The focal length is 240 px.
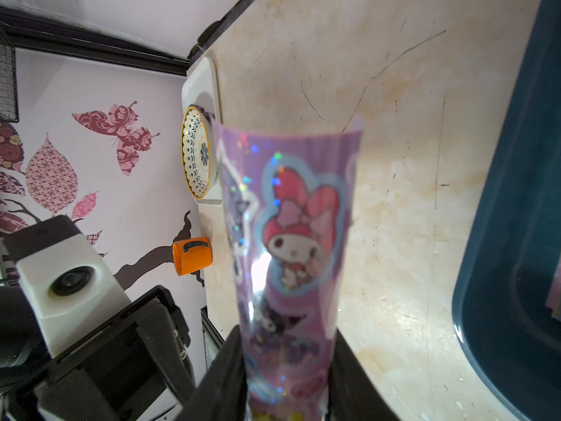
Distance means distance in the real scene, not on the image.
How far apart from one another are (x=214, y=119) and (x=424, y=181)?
0.443 meters

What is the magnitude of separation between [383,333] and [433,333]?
0.055 metres

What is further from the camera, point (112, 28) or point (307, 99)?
point (112, 28)

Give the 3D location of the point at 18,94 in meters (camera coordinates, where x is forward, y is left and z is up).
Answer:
(0.503, 0.562, 0.232)

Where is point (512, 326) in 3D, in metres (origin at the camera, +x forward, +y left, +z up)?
(0.161, -0.158, -0.073)

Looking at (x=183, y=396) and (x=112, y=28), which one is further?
(x=112, y=28)

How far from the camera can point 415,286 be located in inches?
8.78

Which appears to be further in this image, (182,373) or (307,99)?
(307,99)

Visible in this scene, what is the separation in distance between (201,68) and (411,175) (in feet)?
1.667

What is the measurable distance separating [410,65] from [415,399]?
0.974 feet

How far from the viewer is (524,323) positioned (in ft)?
0.523

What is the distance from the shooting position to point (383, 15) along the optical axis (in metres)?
0.209

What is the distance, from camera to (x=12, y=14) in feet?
1.533

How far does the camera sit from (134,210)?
0.673m

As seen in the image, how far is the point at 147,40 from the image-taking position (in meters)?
0.589

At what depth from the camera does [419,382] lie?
235 millimetres

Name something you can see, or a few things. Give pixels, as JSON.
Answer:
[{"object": "purple sticker sheet", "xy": [293, 226]}]

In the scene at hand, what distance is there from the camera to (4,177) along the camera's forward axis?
1.682 ft
